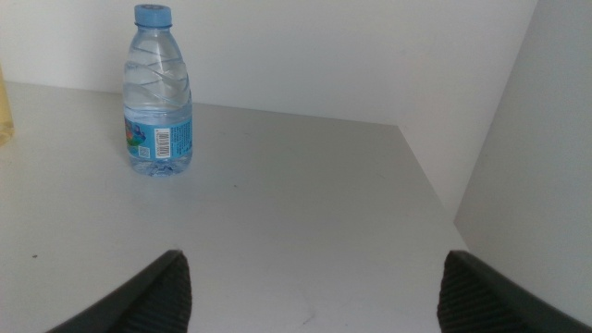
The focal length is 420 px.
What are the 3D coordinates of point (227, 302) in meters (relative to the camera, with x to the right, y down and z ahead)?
(-0.046, 0.097, 0.303)

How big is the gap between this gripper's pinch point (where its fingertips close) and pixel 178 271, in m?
0.038

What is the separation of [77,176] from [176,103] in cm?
12.8

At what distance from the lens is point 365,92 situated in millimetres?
644

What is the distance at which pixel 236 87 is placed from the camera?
0.631 m

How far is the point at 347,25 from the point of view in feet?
1.938

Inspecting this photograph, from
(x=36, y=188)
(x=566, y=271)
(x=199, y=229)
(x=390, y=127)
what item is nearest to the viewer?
(x=199, y=229)

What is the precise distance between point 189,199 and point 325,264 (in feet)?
0.502

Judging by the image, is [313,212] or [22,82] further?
[22,82]

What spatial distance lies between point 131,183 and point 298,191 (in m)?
0.174

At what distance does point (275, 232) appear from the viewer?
38.5 centimetres

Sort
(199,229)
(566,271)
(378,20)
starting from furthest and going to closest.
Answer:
(378,20)
(566,271)
(199,229)

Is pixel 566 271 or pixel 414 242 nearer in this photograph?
pixel 414 242

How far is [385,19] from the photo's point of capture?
588 millimetres

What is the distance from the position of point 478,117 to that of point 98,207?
570 mm

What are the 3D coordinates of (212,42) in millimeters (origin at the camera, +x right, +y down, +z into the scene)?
(-111, -180, 594)

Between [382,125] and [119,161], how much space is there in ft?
1.311

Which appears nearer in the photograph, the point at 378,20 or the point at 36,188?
the point at 36,188

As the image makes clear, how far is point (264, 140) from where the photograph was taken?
56.4cm

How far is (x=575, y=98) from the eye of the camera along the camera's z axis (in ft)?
1.619

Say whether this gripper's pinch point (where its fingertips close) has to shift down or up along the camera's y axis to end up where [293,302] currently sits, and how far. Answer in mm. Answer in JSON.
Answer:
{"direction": "down", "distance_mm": 67}

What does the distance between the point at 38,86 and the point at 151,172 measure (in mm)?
330

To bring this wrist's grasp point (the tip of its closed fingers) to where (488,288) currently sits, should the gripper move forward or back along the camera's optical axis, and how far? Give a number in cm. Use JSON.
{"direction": "back", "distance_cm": 2.6}

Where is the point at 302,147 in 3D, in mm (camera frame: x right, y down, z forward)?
(16, -28, 558)

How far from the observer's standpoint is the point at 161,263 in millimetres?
105

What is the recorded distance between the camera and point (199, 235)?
36.9cm

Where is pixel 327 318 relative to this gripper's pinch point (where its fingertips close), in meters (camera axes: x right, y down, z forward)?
(0.020, 0.075, 0.182)
